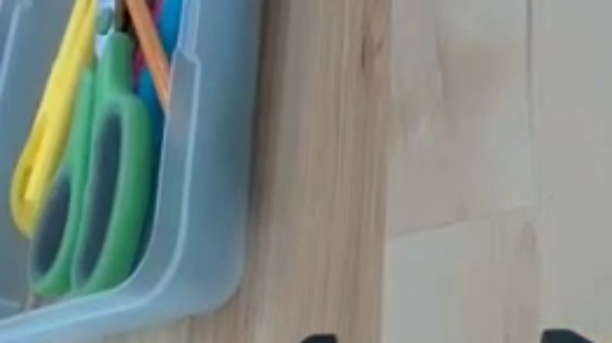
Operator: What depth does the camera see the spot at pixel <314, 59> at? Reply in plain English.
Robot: The camera is 25.0 cm from the spot at pixel <314, 59>.
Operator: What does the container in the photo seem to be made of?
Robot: Translucent plastic
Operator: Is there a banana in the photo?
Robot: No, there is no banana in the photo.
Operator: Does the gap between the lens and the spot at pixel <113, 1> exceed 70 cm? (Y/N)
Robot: N.
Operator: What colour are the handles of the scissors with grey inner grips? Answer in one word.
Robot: Green
